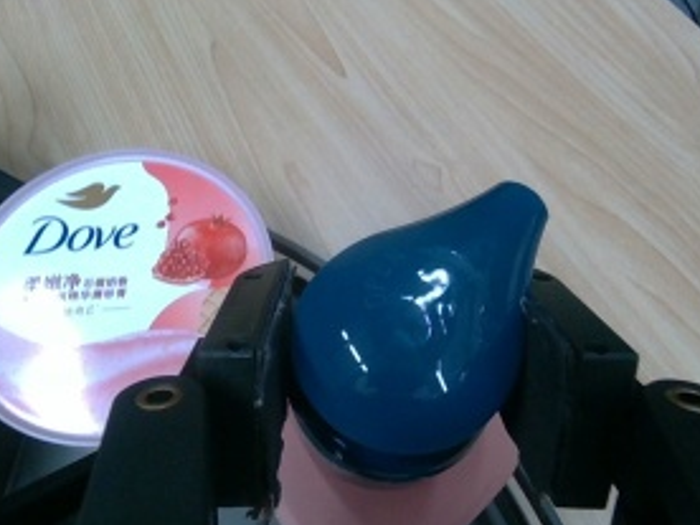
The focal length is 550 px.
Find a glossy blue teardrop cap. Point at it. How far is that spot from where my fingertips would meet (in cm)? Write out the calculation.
Where the fingertips would meet: at (379, 312), depth ≈ 11.2 cm
Glossy blue teardrop cap: at (409, 308), depth ≈ 8.7 cm
Ahead = object depth - fingertip depth = 8.7 - 11.2 = -2.5 cm
Right of the fingertips ≈ 0.3 cm
Down from the fingertips ≈ -0.2 cm
Distance = √(ahead² + right² + down²) = √((-2.5)² + 0.3² + (-0.2)²) = 2.5 cm
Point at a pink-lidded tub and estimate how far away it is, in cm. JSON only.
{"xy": [107, 257], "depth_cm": 16.9}
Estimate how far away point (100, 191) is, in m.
0.179
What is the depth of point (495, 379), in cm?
8.6
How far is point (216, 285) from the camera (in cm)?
16.6
